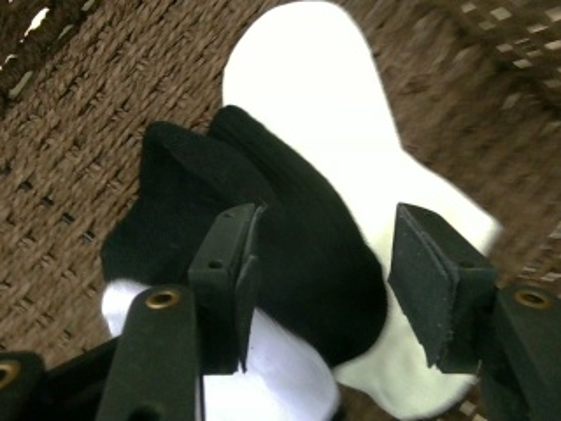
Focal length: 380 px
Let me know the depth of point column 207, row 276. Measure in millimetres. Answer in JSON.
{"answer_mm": 71}
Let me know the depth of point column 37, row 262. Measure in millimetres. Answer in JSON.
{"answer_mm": 180}
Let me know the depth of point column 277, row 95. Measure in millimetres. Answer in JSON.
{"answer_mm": 171}
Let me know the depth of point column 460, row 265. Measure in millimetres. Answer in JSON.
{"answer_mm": 72}
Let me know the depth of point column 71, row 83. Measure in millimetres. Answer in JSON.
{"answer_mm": 174}
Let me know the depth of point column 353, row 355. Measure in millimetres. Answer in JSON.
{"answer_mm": 162}
